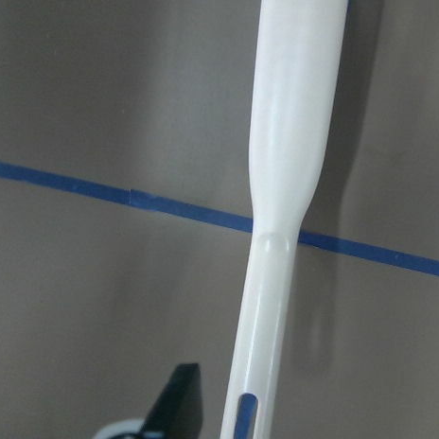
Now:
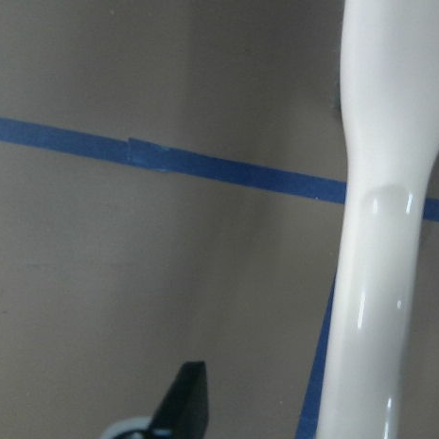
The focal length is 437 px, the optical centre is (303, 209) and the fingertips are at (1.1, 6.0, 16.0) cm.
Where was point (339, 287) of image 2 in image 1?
[242, 302]
